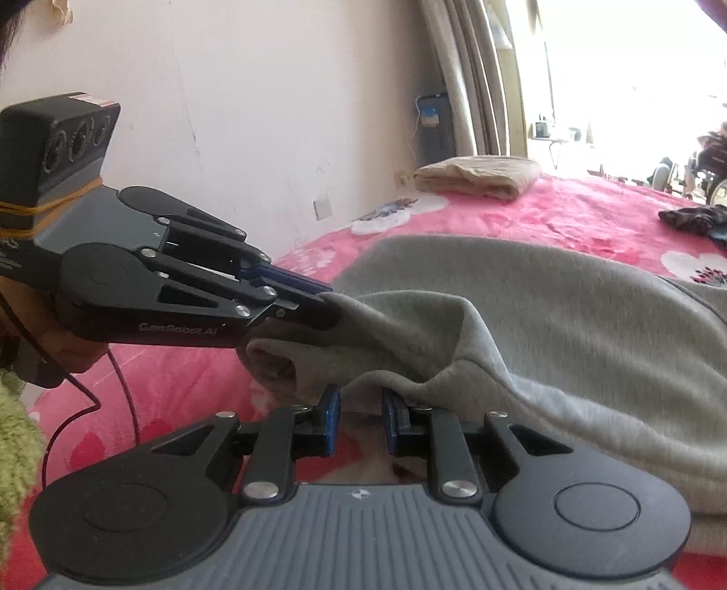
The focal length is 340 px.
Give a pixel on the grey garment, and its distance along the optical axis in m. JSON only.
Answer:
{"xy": [568, 318], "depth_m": 0.221}

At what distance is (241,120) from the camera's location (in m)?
0.989

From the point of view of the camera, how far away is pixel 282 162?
116.1cm

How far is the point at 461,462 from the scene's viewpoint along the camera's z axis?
6.6 cm

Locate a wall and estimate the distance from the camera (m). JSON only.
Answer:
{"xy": [227, 114], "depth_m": 0.943}

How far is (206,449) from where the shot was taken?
0.223 ft

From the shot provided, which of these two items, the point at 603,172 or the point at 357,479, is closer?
the point at 357,479

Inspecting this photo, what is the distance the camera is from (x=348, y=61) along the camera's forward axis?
117.5 centimetres

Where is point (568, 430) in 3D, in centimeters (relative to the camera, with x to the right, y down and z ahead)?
(8.1, 4.7, 11.0)

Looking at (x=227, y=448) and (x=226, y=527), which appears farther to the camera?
(x=227, y=448)

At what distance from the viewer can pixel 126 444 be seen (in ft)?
0.690

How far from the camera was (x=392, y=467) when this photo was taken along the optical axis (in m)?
0.183

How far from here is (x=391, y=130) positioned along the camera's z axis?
57.68 inches

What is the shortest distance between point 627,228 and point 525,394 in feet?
1.613

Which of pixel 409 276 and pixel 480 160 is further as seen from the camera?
pixel 480 160

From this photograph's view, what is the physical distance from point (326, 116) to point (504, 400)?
1.399 m

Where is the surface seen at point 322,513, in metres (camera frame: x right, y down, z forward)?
(-0.007, 0.034, 0.050)

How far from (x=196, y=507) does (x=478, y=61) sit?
6.106 feet

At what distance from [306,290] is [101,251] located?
0.360 feet
